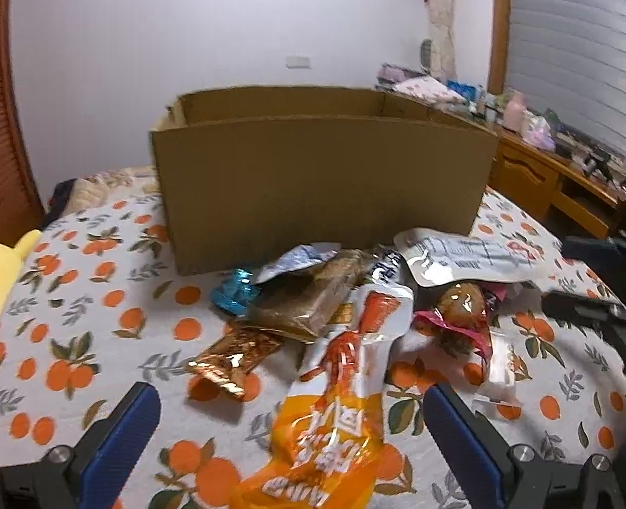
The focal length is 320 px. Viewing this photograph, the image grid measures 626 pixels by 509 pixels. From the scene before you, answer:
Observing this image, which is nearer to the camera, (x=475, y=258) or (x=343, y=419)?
(x=343, y=419)

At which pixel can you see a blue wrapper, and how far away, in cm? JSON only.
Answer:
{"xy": [234, 292], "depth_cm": 21.5}

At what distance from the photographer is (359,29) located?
1.84 m

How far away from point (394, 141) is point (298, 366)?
17.9 cm

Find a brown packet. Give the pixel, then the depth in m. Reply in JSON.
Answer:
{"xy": [302, 307], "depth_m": 0.185}

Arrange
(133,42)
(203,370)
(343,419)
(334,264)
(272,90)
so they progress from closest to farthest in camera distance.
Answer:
(343,419), (203,370), (334,264), (272,90), (133,42)

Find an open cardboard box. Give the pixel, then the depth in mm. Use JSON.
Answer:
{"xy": [323, 193], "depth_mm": 243}

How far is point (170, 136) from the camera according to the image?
18.0 cm

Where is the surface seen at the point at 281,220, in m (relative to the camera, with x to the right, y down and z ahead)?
(-0.024, -0.026, 0.247)

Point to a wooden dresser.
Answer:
(572,183)

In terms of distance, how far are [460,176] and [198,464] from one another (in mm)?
306

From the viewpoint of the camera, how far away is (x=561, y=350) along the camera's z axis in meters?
0.20

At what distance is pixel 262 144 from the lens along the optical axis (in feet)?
0.67

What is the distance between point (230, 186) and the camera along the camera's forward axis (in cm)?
21.6

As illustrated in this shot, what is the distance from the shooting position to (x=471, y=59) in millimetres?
1652

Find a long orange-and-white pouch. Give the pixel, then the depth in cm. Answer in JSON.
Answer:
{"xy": [328, 432], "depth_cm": 12.7}

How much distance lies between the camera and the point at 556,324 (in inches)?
8.96

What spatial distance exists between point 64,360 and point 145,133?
79.20 inches

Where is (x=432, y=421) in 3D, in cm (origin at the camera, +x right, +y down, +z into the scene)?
(4.3, 5.7, 9.6)

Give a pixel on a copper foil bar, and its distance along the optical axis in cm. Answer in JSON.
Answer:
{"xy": [234, 359], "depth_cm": 16.7}

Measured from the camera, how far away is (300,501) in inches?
4.16

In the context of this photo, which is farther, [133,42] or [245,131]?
[133,42]

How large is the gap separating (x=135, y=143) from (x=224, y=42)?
862mm
